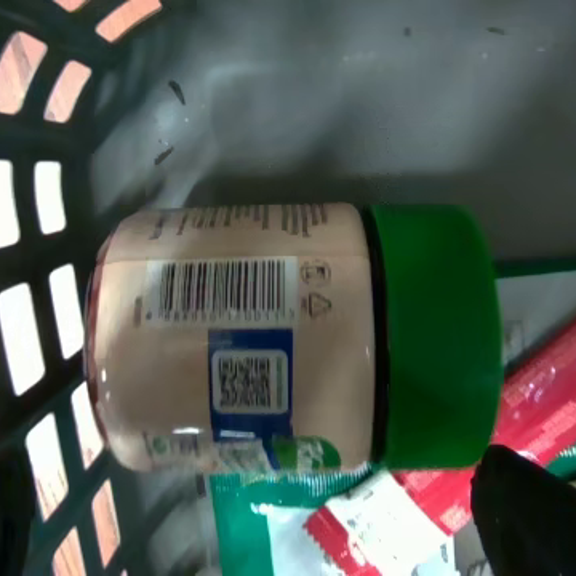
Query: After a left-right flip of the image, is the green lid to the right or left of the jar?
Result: left
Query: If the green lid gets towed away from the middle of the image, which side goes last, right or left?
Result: left
